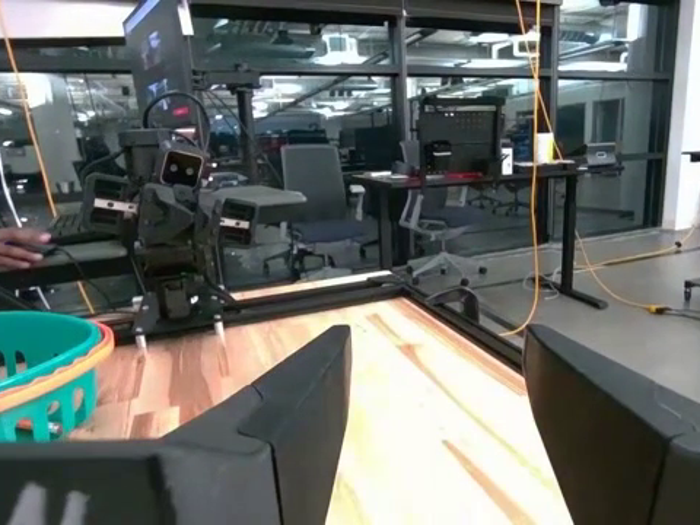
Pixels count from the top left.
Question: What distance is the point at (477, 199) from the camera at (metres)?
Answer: 3.70 m

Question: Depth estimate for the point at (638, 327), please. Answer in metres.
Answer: 2.51 m

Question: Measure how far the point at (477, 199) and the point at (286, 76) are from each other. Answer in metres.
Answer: 1.72 m

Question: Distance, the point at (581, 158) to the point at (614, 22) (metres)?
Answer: 2.29 m

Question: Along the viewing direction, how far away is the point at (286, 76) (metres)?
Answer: 3.51 m

